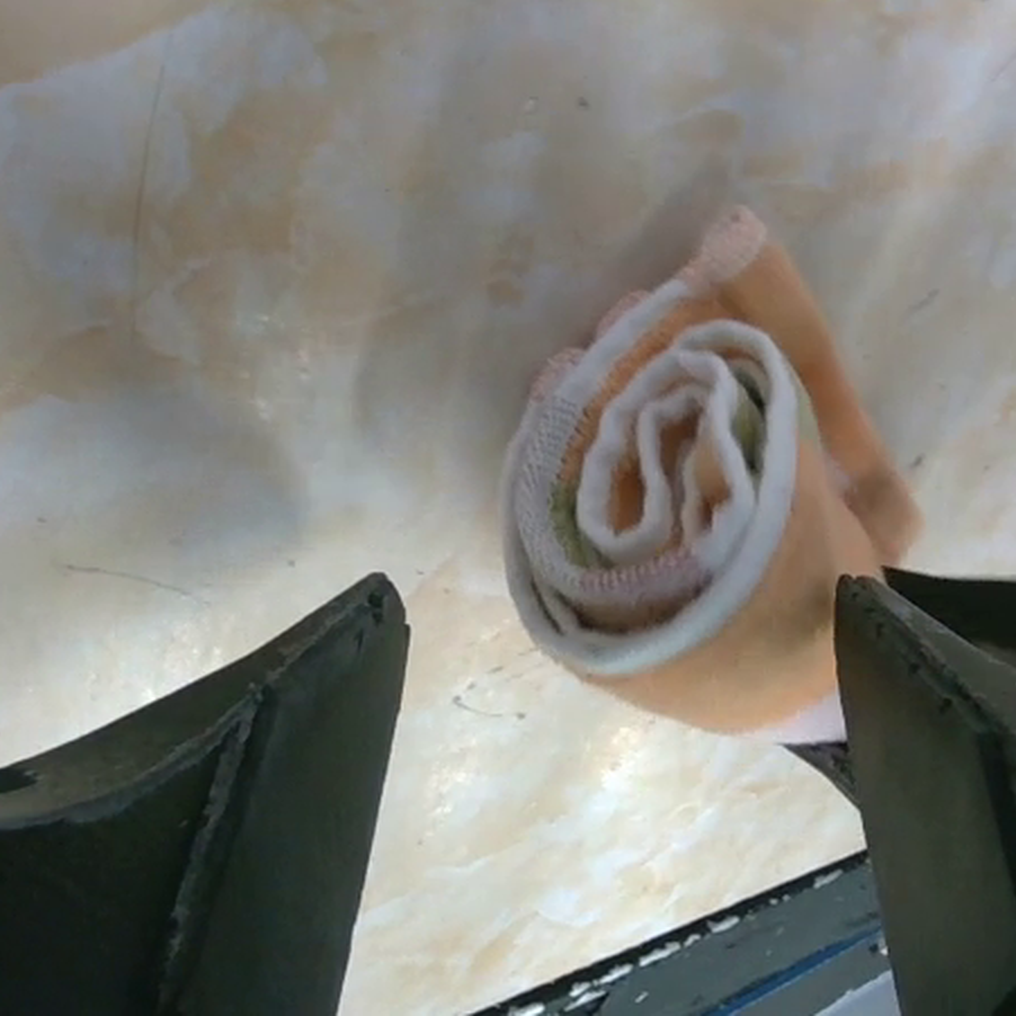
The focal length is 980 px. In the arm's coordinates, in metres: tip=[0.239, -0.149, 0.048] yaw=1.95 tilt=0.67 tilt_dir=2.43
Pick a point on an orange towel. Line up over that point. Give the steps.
Orange towel: pixel (703, 487)
Where the gripper would land: (617, 601)
Error right in the image ~ 0.013 m
Error up in the image ~ 0.017 m
Image right, in the arm's axes = (cos(yaw), sin(yaw)) = (cos(1.95), sin(1.95)) = (-0.370, 0.929)
Image up, in the arm's axes = (-sin(yaw), cos(yaw)) = (-0.929, -0.370)
Move = error right * image right + error up * image up = 0.013 * (-0.370, 0.929) + 0.017 * (-0.929, -0.370) = (-0.021, 0.006) m
New position = tip + move = (0.239, -0.149) + (-0.021, 0.006) = (0.218, -0.143) m
Distance to move = sqrt((-0.021)**2 + 0.006**2) = 0.022 m
Lined up before the move (within 0.02 m)? 0.022 >= 0.02, so no
